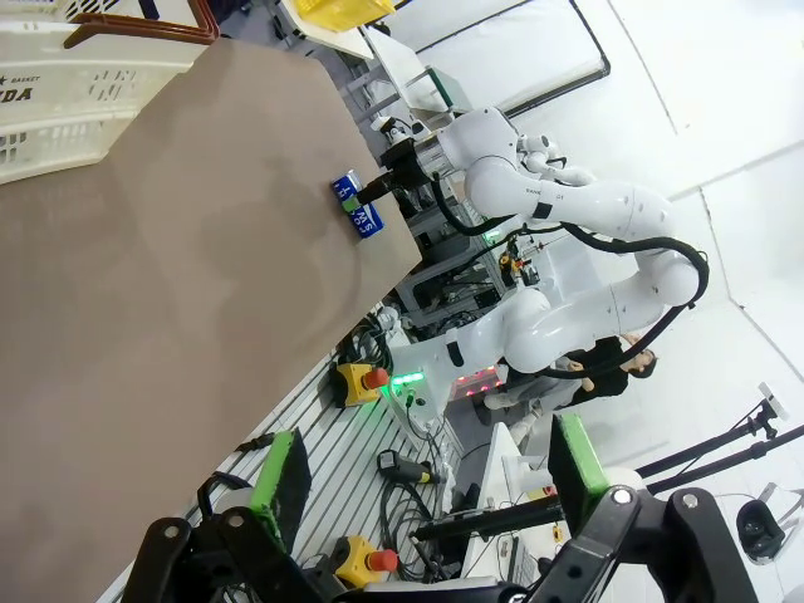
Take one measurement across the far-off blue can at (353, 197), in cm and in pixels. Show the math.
Actual span ≈ 12.8 cm
Endpoints: (342, 178), (373, 234)
Span in pixels = sqrt((373 - 342)^2 + (234 - 178)^2) = 64 px
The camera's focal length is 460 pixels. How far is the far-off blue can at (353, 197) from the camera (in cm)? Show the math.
Depth = focal length * actual span / span in pixels = 460 * 12.8 / 64 = 92.0 cm
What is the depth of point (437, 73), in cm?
252.2
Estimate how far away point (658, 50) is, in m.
3.284
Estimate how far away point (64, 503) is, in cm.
27.0
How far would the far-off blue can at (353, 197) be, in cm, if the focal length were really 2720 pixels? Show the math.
Depth = focal length * actual span / span in pixels = 2720 * 12.8 / 64 = 544.0 cm
